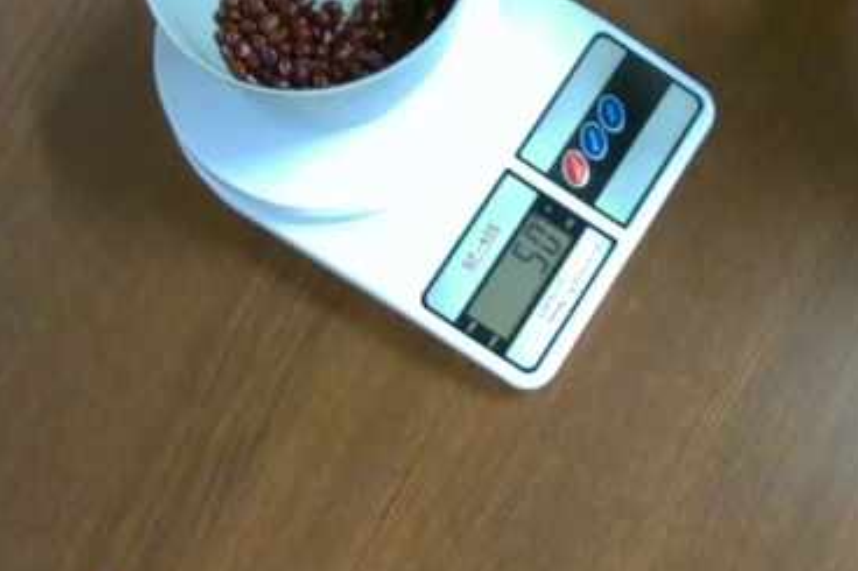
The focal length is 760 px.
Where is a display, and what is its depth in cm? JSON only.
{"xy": [537, 250], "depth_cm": 31.4}
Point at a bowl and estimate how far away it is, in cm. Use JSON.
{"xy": [383, 92], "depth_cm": 26.8}
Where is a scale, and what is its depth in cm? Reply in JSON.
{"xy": [469, 203], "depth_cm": 31.2}
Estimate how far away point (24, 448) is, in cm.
32.6
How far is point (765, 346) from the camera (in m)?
0.325
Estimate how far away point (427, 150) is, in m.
0.302
